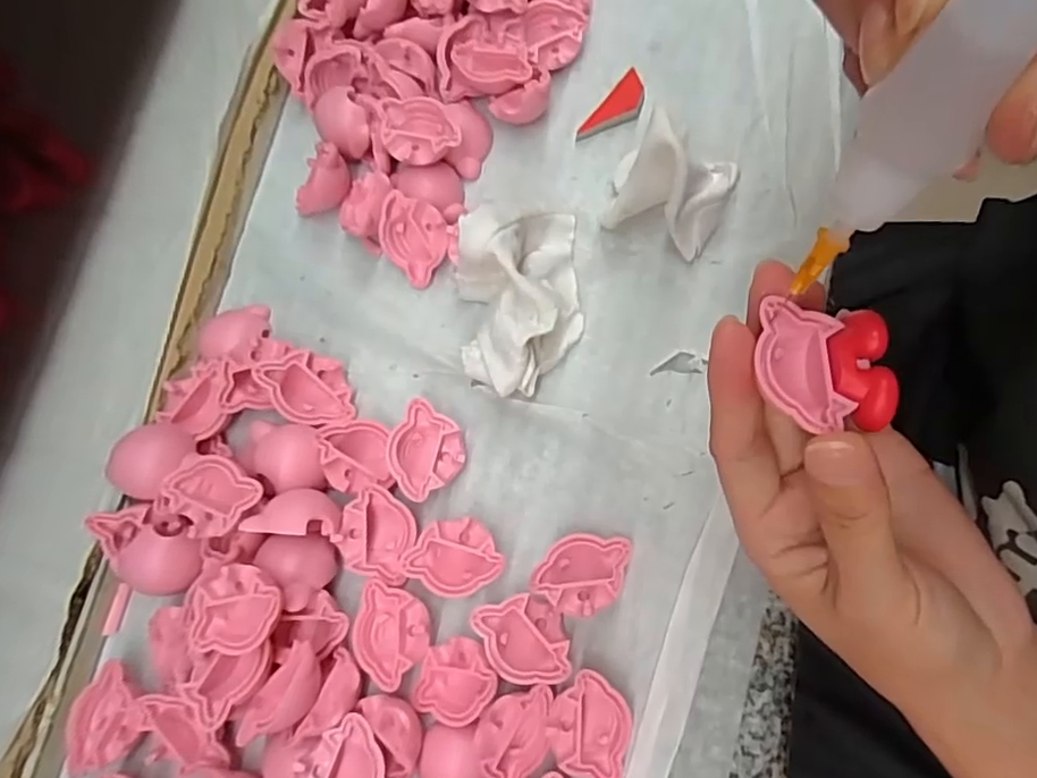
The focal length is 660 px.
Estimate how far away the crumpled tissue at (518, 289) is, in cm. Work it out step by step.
Edge pixels: (487, 204), (502, 397)
True size ≈ 7.4 cm
Size in pixels = sqrt((502 - 487)^2 + (397 - 204)^2) = 194 px
Depth = focal length * true size / size in pixels = 660 * 7.4 / 194 = 25.2 cm
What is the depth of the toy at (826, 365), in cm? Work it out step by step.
Edge pixels: (754, 373), (895, 374)
True size ≈ 3.6 cm
Size in pixels = sqrt((895 - 754)^2 + (374 - 373)^2) = 141 px
Depth = focal length * true size / size in pixels = 660 * 3.6 / 141 = 16.9 cm
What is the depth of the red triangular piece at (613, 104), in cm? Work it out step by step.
Edge pixels: (637, 70), (577, 140)
True size ≈ 4.0 cm
Size in pixels = sqrt((637 - 577)^2 + (140 - 70)^2) = 92 px
Depth = focal length * true size / size in pixels = 660 * 4.0 / 92 = 28.7 cm
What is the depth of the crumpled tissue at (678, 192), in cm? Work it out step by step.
Edge pixels: (661, 106), (607, 228)
True size ≈ 5.2 cm
Size in pixels = sqrt((661 - 607)^2 + (228 - 106)^2) = 133 px
Depth = focal length * true size / size in pixels = 660 * 5.2 / 133 = 25.8 cm
